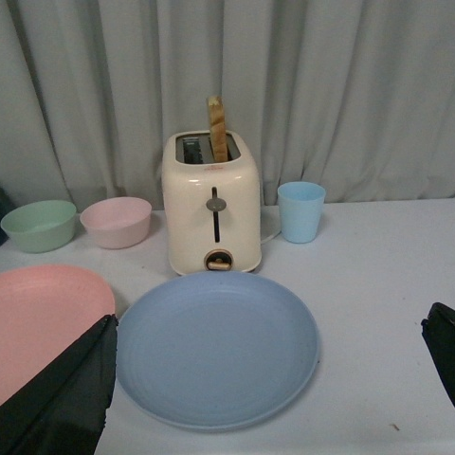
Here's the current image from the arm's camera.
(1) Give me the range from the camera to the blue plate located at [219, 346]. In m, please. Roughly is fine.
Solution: 0.43 m
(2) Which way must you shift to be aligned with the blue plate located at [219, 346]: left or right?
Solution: left
